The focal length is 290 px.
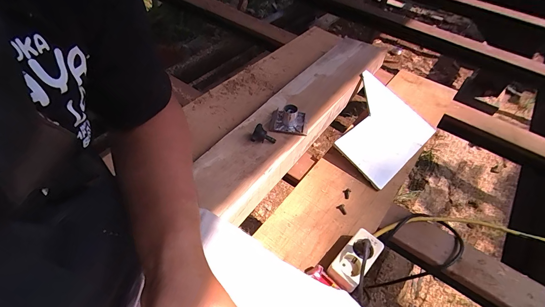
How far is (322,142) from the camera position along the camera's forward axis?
2194 mm

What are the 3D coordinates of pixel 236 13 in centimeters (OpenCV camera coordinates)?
(-16.0, -62.1, 128.5)

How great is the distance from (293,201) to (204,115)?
1.184 ft

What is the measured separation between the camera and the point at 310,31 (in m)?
1.154

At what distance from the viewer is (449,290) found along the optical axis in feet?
5.001

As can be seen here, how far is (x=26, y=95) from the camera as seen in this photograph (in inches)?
6.51

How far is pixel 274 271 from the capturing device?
0.444 metres

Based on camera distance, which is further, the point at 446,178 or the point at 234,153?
the point at 446,178

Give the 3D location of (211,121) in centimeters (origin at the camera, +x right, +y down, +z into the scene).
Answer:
(-16.8, -8.8, 79.6)

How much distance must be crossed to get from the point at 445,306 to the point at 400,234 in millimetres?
1221

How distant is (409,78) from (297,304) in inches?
36.53

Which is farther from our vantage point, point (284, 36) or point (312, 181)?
point (284, 36)

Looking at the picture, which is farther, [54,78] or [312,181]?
[312,181]

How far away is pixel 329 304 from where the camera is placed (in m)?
0.414

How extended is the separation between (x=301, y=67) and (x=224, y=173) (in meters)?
0.547

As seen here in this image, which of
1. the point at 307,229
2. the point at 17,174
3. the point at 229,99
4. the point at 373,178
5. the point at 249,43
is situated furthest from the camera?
the point at 249,43

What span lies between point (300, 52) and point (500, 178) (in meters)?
2.064

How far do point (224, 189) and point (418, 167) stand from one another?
195.2 cm

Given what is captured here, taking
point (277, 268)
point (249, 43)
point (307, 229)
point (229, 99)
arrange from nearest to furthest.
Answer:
point (277, 268) < point (307, 229) < point (229, 99) < point (249, 43)

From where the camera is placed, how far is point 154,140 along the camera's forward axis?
12.17 inches

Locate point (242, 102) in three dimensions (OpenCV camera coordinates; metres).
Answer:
(-0.088, -0.153, 0.859)

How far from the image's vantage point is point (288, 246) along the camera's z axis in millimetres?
570

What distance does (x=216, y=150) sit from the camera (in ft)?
2.132
